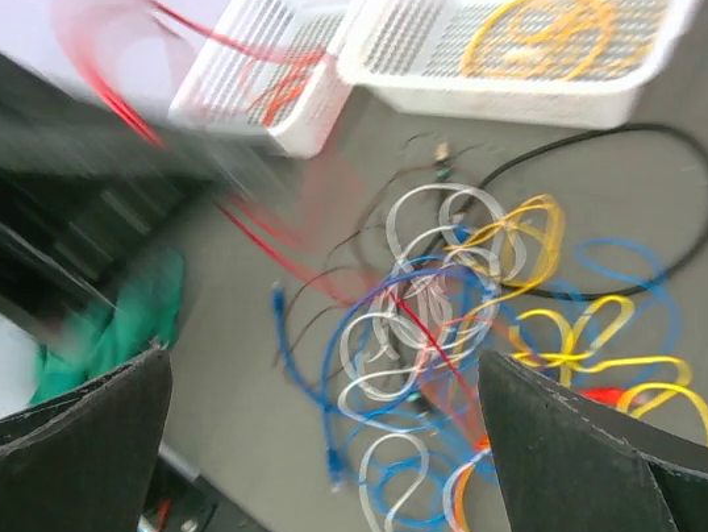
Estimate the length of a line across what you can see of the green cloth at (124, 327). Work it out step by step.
Physical span: about 24.2 cm
Edges: (38, 385), (182, 290)
Span in the image = sqrt((182 - 38)^2 + (385 - 290)^2) = 173 px
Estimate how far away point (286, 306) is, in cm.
64.3
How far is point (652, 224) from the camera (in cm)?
47.0
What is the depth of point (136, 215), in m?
0.170
